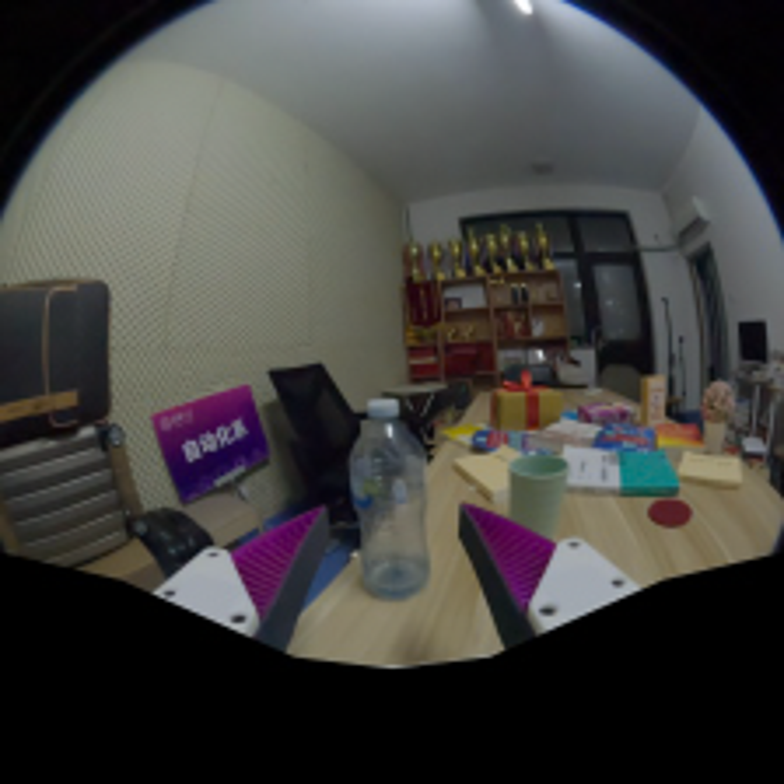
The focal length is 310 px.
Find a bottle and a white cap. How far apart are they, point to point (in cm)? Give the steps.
Bottle: pixel (386, 467), depth ≈ 26.5 cm
White cap: pixel (383, 407), depth ≈ 28.2 cm
Offset across the image ≈ 5.2 cm
Depth offset = 28.2 - 26.5 = 1.7 cm
Total distance = √(offset across the image² + depth offset²) = √(5.2² + 1.7²) = 5.5 cm
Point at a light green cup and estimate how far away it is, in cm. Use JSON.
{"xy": [537, 484], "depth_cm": 31.8}
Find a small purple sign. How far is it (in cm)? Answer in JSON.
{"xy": [204, 439], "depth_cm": 119.9}
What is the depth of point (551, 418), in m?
0.843
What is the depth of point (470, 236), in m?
3.252
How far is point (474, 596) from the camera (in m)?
0.259
